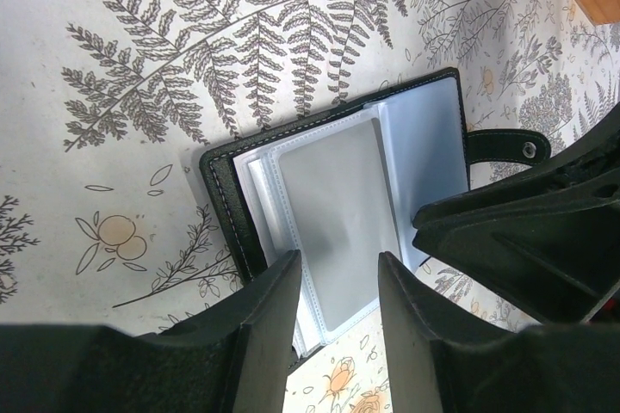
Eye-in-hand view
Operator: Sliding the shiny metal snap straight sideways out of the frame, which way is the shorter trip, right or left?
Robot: Right.
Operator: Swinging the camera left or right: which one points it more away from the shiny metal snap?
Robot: Left.
